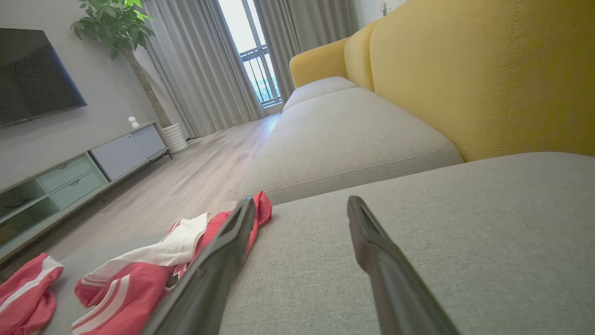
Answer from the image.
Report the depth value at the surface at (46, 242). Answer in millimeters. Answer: 1665 millimeters.
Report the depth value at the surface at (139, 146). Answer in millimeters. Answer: 2404 millimeters.
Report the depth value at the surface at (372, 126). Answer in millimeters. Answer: 661 millimeters.
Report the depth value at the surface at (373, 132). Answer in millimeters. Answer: 612 millimeters.
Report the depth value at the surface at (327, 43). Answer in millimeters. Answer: 3090 millimeters.
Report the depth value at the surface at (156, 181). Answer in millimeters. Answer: 2228 millimeters.
